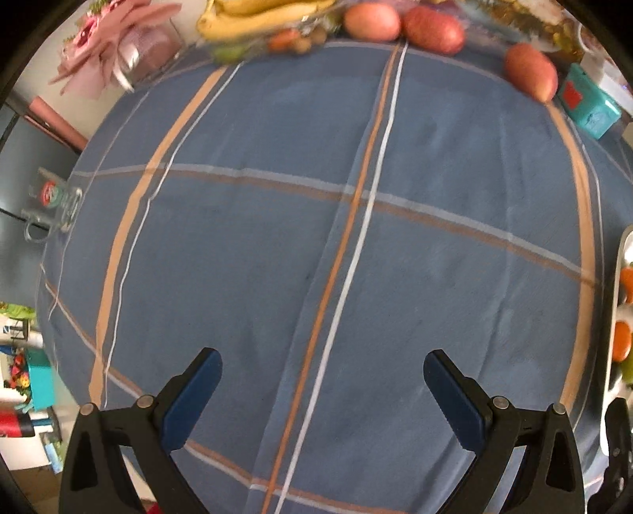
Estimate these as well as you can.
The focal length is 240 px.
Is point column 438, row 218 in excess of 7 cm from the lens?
yes
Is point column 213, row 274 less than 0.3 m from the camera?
yes
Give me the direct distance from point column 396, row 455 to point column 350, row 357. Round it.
7 cm
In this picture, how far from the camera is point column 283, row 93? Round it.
18 cm
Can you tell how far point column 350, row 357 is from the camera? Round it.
12 cm
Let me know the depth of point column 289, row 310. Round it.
14 cm
